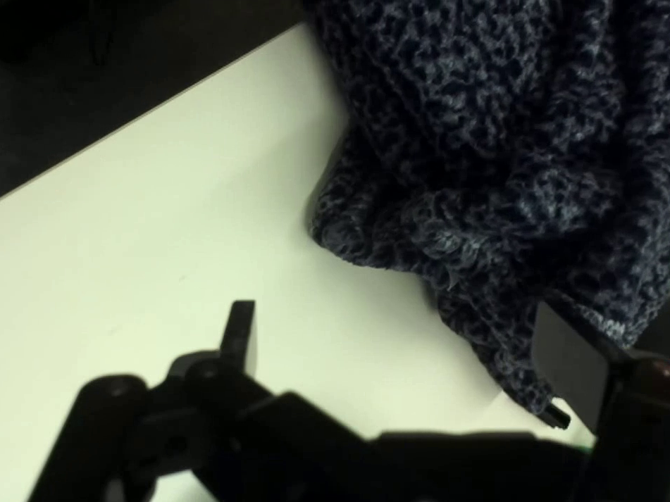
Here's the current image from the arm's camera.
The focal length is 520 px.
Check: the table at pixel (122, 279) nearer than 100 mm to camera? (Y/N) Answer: N
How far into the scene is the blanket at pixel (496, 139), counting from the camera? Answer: Maybe 316 mm.
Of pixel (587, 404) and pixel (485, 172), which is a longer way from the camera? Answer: That would be pixel (485, 172).
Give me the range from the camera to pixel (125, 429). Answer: I'd estimate 93 mm.
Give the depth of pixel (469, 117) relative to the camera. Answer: The camera is 310 mm from pixel (469, 117).
